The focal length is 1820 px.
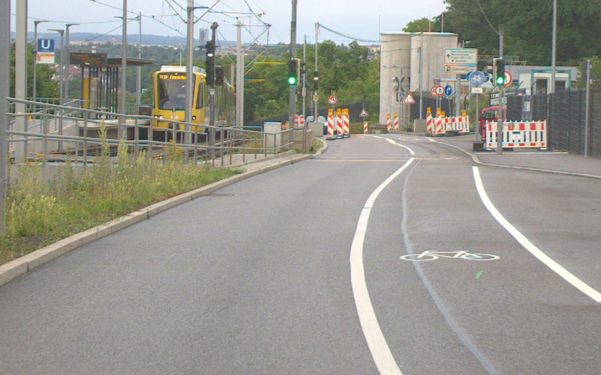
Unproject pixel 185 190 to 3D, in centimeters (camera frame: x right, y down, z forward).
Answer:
(-191, 5, 3033)

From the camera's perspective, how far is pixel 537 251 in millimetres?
18985

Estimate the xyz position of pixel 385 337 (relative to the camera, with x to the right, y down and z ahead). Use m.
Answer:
(0.56, 0.98, 11.99)

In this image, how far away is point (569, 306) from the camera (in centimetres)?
1373

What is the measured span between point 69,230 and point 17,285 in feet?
17.0

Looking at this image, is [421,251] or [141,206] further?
[141,206]

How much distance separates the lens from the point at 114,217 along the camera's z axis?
23101 mm

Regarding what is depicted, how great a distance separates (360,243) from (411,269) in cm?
339

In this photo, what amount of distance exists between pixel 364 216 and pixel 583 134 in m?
37.9

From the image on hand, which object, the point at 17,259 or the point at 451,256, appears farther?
the point at 451,256

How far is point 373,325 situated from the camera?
12597 mm

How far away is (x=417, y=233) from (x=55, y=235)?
4.41 metres

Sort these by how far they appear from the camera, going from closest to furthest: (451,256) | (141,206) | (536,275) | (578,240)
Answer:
(536,275) < (451,256) < (578,240) < (141,206)

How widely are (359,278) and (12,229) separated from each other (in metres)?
4.16

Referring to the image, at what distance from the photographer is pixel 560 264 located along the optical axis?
17.5 metres

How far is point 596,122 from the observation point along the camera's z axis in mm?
65089

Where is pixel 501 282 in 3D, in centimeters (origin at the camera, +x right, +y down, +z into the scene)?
(172, 81, 1560)

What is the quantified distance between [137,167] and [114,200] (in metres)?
4.01

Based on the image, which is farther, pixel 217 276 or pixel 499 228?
pixel 499 228

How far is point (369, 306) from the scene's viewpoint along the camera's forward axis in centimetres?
1376

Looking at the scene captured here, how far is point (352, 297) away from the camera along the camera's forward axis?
1444cm

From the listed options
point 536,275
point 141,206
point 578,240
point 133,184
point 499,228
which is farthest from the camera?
point 133,184

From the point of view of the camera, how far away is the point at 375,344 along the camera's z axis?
1169 cm
